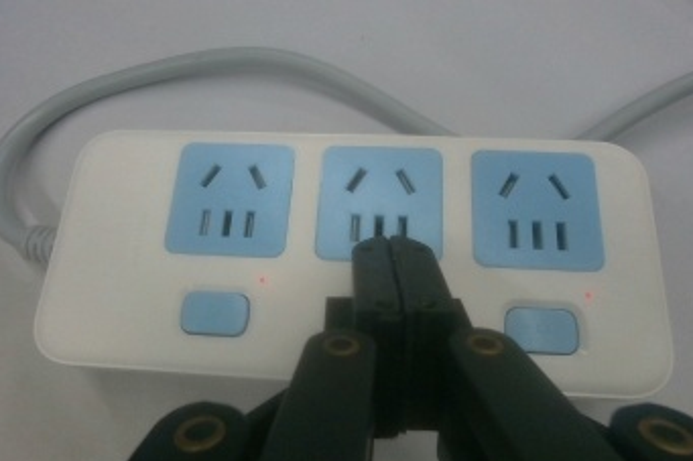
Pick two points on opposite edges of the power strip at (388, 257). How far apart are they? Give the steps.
Real size ≈ 16.4 cm
Endpoints: (58, 239), (660, 273)
Apparent size = sqrt((660 - 58)^2 + (273 - 239)^2) = 603 px
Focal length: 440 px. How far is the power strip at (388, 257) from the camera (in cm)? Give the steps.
Distance from the camera = focal length * real size / apparent size = 440 * 16.4 / 603 = 12.0 cm
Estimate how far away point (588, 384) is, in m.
0.11
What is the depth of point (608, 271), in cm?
11.4
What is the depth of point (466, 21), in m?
0.17
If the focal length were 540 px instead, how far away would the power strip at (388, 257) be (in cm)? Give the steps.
Distance from the camera = focal length * real size / apparent size = 540 * 16.4 / 603 = 14.7 cm
